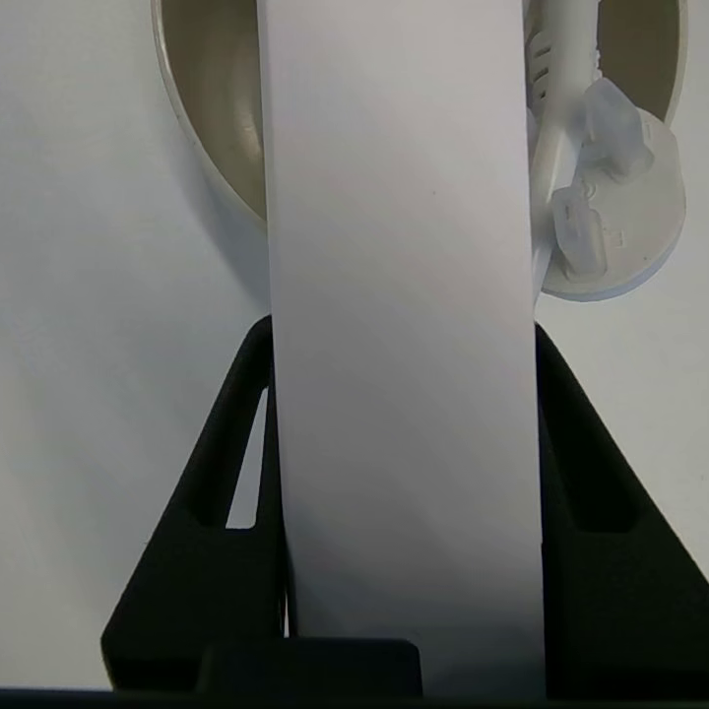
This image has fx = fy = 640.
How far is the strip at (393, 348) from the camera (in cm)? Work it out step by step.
True span ≈ 3.2 cm
Edge pixels: (275, 354), (534, 343)
Span in the image = √((534 - 275)² + (354 - 343)²) = 259 px
Depth = focal length × true span / span in the image = 640 × 3.2 / 259 = 7.9 cm
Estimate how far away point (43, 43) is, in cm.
17.9
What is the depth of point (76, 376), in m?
0.18
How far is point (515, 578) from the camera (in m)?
0.08
